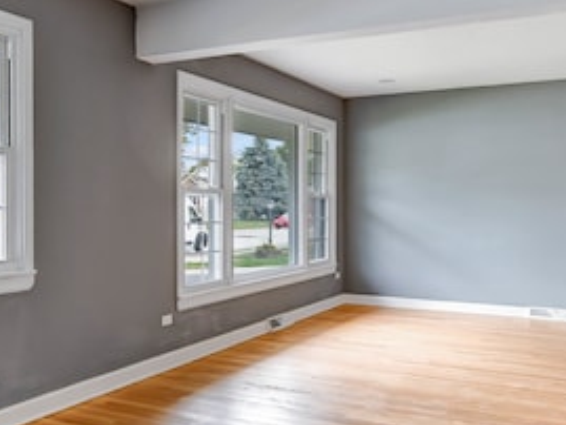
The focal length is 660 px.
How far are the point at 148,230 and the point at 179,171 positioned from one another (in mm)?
596

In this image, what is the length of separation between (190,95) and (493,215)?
413 cm

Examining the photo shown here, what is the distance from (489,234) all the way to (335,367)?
3399 millimetres

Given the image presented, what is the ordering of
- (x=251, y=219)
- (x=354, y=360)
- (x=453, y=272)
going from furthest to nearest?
(x=453, y=272)
(x=251, y=219)
(x=354, y=360)

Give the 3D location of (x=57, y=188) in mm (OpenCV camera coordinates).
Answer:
(-1374, -148, 3904)

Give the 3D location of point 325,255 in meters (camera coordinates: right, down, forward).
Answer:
(0.47, 0.50, 8.10)

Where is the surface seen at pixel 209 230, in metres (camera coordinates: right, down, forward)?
(-0.65, 0.15, 5.66)

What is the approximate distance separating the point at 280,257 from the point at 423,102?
2680 mm

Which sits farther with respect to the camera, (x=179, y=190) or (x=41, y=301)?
(x=179, y=190)

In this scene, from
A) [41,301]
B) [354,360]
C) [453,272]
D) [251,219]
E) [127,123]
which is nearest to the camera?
[41,301]

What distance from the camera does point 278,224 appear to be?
711cm

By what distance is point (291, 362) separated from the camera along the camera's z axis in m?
5.28

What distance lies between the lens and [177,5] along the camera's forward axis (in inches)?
173

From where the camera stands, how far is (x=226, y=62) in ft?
18.7

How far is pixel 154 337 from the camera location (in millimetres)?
4842

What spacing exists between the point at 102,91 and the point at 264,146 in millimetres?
2730

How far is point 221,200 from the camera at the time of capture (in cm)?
576

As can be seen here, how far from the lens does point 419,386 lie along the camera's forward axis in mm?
4773

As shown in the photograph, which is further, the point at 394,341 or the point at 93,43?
the point at 394,341

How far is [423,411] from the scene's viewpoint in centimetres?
419

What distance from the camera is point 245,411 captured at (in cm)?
404

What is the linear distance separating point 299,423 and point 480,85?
514cm

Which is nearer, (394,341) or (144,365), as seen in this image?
(144,365)
